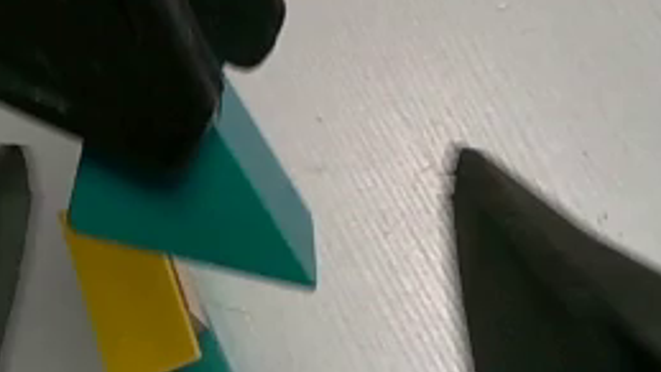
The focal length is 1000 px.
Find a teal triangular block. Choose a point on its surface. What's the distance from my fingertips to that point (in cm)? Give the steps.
Where the fingertips would meet: at (239, 172), depth ≈ 14.9 cm
Teal triangular block: at (233, 212), depth ≈ 12.7 cm
Forward = object depth - fingertip depth = 12.7 - 14.9 = -2.2 cm
Right of the fingertips ≈ 0.0 cm
Down from the fingertips ≈ 0.3 cm
Distance = √(forward² + right² + down²) = √((-2.2)² + 0.0² + 0.3²) = 2.2 cm
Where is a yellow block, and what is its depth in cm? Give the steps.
Position in the image: (131, 286)
Opposite edges: (87, 303), (178, 276)
Apparent span = √((178 - 87)² + (303 - 276)²) = 95 px
Physical span ≈ 2.6 cm
Distance from the camera = focal length · physical span / apparent span = 1000 · 2.6 / 95 = 27.4 cm
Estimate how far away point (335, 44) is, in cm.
39.4
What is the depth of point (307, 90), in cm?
38.8
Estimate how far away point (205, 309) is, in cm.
36.1
